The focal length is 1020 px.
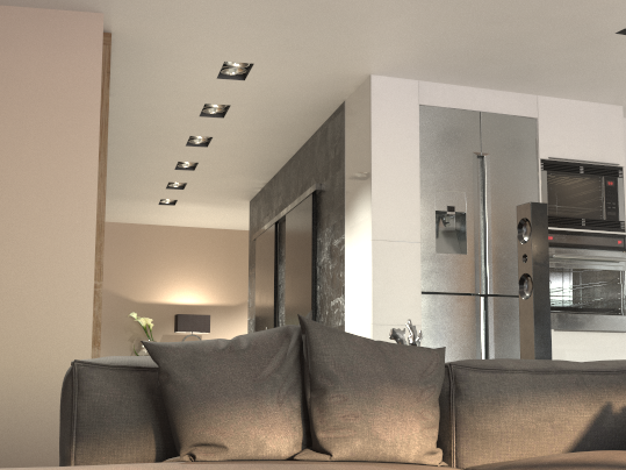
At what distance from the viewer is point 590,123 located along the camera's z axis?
689 centimetres

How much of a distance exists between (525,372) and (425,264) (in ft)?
10.8

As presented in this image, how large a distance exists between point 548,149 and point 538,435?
13.4 ft

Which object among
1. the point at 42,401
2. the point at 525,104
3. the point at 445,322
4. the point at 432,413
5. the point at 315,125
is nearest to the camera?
the point at 432,413

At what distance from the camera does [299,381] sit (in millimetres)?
2708

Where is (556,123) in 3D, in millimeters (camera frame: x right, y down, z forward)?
(1624, -739, 6790)

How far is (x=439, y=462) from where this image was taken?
2.73 metres

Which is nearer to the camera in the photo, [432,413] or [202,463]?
[202,463]

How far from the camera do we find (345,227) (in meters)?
6.79

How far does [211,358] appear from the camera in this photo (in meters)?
2.67

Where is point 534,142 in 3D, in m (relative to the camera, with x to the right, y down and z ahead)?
(1.46, -0.61, 6.72)

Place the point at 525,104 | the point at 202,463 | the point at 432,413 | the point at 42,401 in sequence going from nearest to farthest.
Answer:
the point at 202,463 < the point at 432,413 < the point at 42,401 < the point at 525,104

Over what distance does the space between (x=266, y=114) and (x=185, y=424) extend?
488 cm

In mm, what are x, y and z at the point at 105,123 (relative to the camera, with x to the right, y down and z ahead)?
(-1118, -597, 5493)

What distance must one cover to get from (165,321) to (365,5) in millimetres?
7878

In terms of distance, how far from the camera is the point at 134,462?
8.93 feet

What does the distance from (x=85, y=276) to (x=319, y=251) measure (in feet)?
8.81

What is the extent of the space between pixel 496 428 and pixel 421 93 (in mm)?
3790

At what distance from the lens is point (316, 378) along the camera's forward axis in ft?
8.69

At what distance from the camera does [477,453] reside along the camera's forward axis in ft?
9.62

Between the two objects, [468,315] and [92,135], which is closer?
[92,135]

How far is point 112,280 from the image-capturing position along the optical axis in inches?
482

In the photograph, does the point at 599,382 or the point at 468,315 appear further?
the point at 468,315
